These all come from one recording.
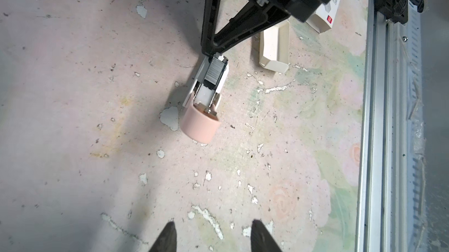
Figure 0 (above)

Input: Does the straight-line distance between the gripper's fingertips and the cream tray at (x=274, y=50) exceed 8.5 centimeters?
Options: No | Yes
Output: Yes
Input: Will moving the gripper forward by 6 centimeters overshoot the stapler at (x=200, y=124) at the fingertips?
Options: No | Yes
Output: Yes
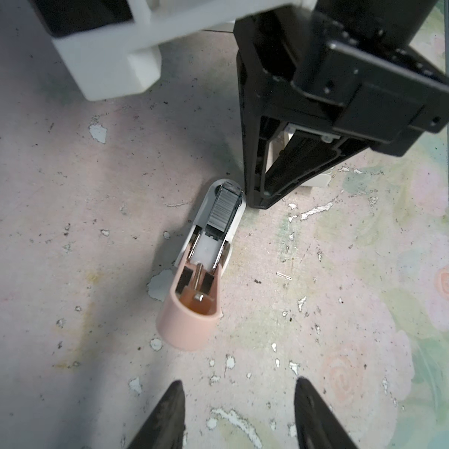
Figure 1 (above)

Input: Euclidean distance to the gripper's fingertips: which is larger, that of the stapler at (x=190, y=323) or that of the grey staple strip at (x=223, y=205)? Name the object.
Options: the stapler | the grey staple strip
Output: the grey staple strip
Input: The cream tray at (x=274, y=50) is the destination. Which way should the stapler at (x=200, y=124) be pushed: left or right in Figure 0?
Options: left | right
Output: right
